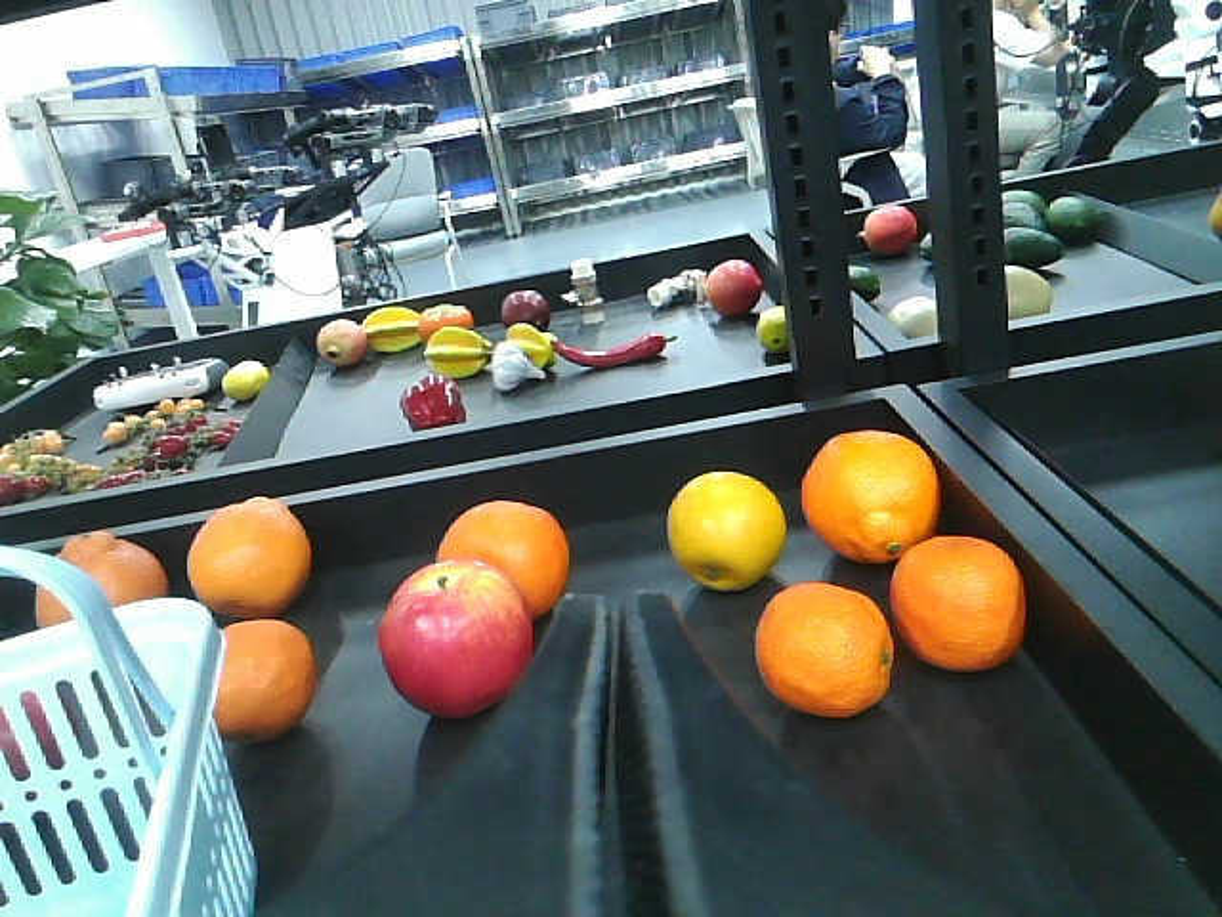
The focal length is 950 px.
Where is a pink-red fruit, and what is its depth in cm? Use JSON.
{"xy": [453, 637], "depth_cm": 57.5}
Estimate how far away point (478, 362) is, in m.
1.31
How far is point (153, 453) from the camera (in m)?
1.20
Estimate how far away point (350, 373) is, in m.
1.49
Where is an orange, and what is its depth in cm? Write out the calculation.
Location: (823, 648)
Opposite edges: (754, 643), (893, 656)
Size in the image = √((893 - 754)² + (656 - 643)²) = 140 px
True size ≈ 7.5 cm
Depth = focal length × true size / size in the image = 950 × 7.5 / 140 = 50.9 cm
